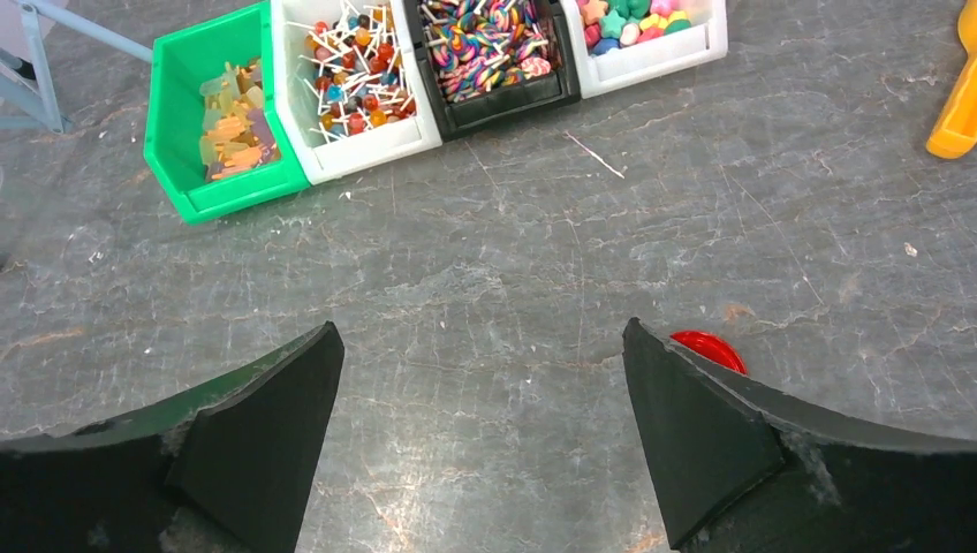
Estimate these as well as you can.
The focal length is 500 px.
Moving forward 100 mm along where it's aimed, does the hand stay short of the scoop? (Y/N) Y.
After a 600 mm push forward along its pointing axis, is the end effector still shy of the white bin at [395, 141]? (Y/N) N.
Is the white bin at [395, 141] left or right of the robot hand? left
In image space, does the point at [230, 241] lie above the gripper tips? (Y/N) Y.
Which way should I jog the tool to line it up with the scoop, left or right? right
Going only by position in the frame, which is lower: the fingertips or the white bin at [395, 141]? The fingertips.
